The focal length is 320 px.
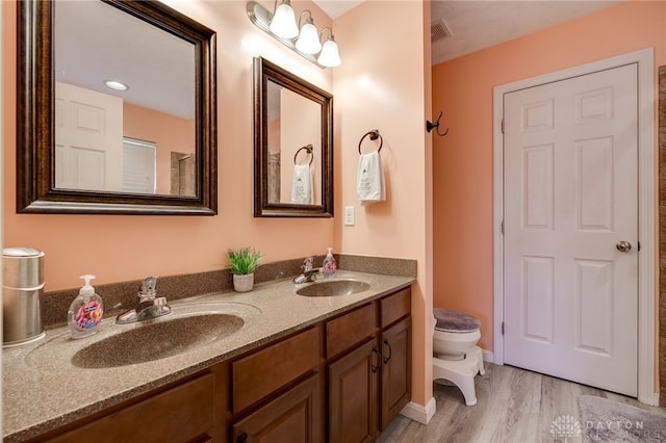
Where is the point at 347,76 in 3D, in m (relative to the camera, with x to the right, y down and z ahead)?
(0.09, -0.95, 2.07)

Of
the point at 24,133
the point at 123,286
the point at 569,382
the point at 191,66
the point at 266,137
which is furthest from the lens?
the point at 569,382

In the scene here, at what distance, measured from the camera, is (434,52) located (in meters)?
2.58

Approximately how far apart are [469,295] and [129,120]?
2.53 meters

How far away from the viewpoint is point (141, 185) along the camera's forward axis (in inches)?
47.4

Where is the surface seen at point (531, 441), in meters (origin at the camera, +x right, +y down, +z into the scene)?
(1.01, 1.12, 1.62)

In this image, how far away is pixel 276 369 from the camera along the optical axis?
3.28 feet

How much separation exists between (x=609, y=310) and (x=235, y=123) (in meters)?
2.53

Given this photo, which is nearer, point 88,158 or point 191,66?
point 88,158

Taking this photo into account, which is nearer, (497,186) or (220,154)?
(220,154)

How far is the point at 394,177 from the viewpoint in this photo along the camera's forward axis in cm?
186

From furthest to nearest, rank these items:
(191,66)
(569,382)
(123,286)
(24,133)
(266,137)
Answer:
(569,382) → (266,137) → (191,66) → (123,286) → (24,133)

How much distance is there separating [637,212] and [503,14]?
5.00 feet

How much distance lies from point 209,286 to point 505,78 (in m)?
2.54

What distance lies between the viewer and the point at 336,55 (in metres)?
1.84

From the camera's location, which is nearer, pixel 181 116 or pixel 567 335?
pixel 181 116

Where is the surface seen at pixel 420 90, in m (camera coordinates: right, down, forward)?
(0.49, -0.72, 1.76)

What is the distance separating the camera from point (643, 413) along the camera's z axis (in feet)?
5.43

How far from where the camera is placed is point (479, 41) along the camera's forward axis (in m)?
2.41

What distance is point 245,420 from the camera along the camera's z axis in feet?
2.98

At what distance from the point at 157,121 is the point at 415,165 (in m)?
1.28

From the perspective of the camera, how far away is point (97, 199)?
1.09 metres

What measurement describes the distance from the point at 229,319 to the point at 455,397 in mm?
1621
